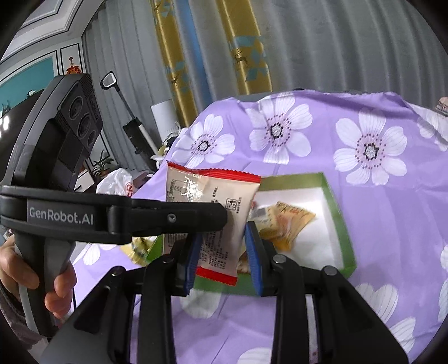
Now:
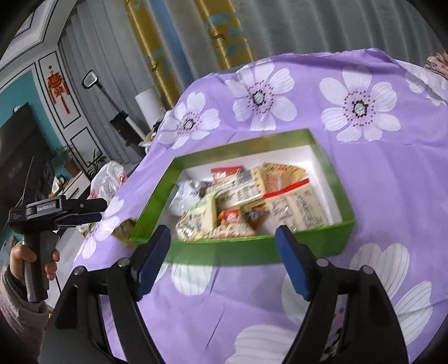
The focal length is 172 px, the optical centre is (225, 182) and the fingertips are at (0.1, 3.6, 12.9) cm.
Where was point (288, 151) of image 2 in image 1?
[301, 192]
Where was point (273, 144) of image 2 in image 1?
[287, 184]
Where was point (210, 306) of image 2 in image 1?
[217, 329]
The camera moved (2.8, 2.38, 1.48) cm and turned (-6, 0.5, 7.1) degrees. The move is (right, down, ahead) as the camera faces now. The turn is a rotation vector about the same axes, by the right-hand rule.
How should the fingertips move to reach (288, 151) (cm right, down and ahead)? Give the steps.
In image 1: (301, 192)
Lens distortion: too large to triangulate
Depth ~ 29.5 cm
Right of the camera ~ 11.5 cm
Down from the camera ~ -5.7 cm
Offset = (right, down, depth) - fingertips = (11.5, -5.7, 29.5) - (0.1, 3.6, 12.9) = (11.4, -9.3, 16.6) cm
Would the fingertips close on that exact spot? no
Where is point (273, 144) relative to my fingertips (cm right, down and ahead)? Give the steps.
In image 1: (287, 184)
Lens distortion: too large to triangulate
Depth ~ 29.2 cm
Right of the camera ~ 8.6 cm
Down from the camera ~ -6.8 cm
Offset = (right, down, depth) - fingertips = (8.6, -6.8, 29.2) - (0.1, 3.6, 12.9) = (8.5, -10.4, 16.3) cm
Would the fingertips close on that exact spot? no
